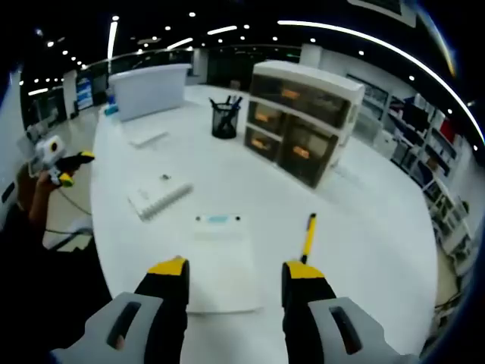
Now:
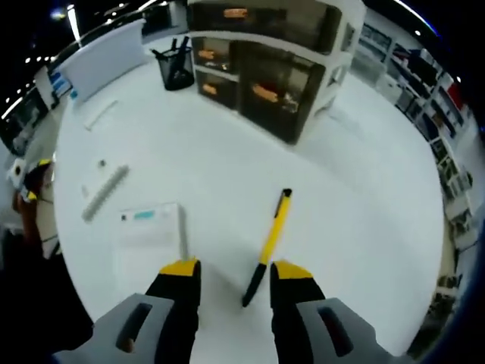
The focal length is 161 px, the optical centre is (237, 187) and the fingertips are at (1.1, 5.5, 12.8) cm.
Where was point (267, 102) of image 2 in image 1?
[301, 159]
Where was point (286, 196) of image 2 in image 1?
[313, 218]
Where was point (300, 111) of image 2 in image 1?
[320, 167]
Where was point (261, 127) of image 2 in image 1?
[293, 175]
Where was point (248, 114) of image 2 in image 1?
[284, 166]
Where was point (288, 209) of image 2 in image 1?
[315, 228]
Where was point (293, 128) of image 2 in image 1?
[314, 178]
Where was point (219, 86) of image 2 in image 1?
[265, 143]
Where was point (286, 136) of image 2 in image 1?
[309, 183]
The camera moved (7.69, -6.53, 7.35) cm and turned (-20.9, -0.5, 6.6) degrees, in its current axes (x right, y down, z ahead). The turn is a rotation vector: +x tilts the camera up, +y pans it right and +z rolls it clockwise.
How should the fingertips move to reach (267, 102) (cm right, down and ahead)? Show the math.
Same point in image 1: (301, 159)
Lens distortion: noticeable, but triangulation still works here
With the camera's turn undone = (301, 159) rotated by (20.9, 0.5, -6.6) degrees = (305, 82)
Shift in x = 305 - 267 = 38 px
Pixels from centre = 305 - 237 = 68 px
Depth = (focal length * move right - pixels from centre * move ahead) / shift = (161 * 7.69 - 68 * 7.35) / 38 = (1238.09 - 499.8) / 38 = 738.29 / 38 = 19.4 cm
Right of the camera ~ 4.0 cm
Down from the camera ~ -11.5 cm
Offset = (right, down, depth) - fingertips = (4.0, -11.5, 19.4) - (1.1, 5.5, 12.8) = (2.9, -17.0, 6.6) cm
Between the fingers? no
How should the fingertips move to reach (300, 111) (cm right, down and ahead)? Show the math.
Same point in image 1: (320, 167)
Lens distortion: too large to triangulate
Estimated depth ~ 16.4 cm
Right of the camera ~ 7.4 cm
Down from the camera ~ -8.9 cm
Offset = (right, down, depth) - fingertips = (7.4, -8.9, 16.4) - (1.1, 5.5, 12.8) = (6.3, -14.4, 3.6) cm
Between the fingers? no
